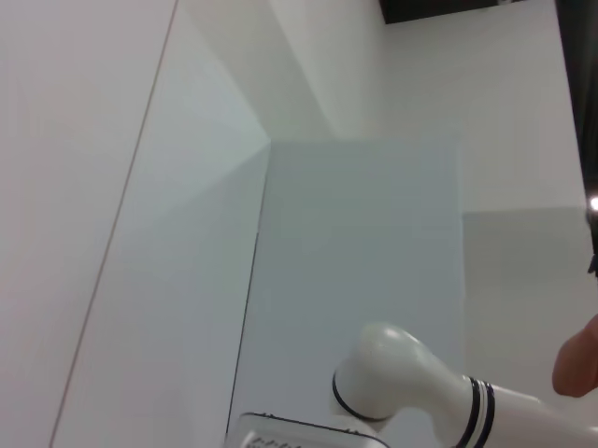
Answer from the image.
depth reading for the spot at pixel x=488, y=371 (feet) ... 5.6
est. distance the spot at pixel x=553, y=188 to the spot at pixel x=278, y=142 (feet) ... 3.9
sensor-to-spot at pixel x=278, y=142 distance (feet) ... 3.8
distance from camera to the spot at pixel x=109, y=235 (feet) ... 2.3
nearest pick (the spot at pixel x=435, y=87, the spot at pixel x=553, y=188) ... spot at pixel x=553, y=188
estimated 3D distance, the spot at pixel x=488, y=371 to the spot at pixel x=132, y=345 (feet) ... 4.3
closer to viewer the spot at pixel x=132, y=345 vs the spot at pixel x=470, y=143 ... spot at pixel x=132, y=345
